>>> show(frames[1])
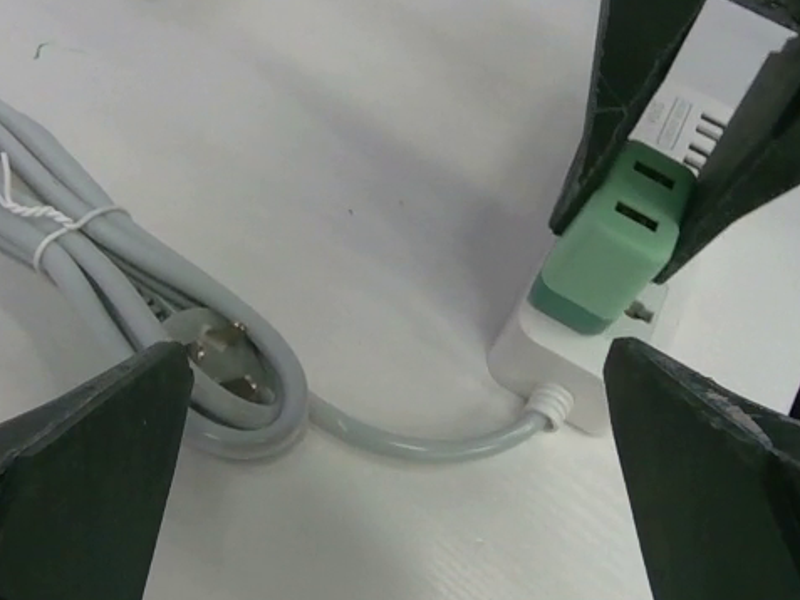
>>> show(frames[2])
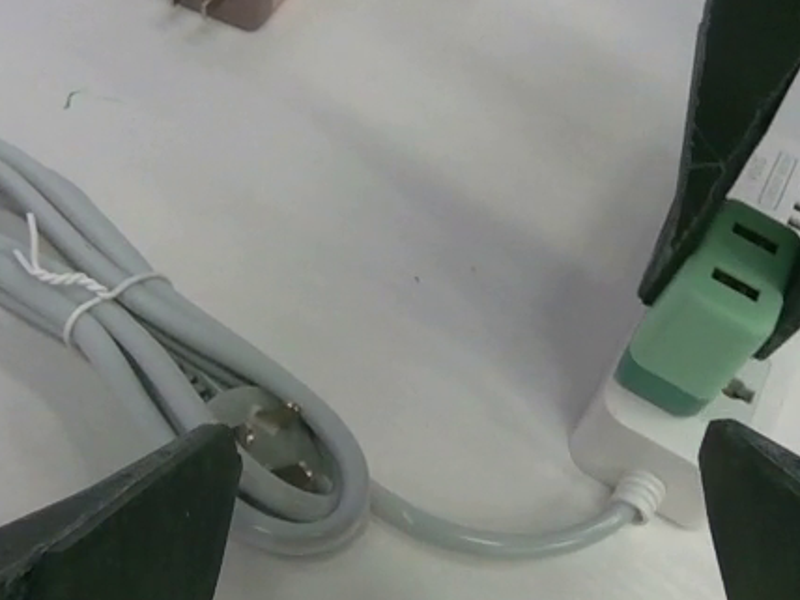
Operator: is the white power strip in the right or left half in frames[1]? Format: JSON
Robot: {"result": "right"}
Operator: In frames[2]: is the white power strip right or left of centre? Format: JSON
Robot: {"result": "right"}
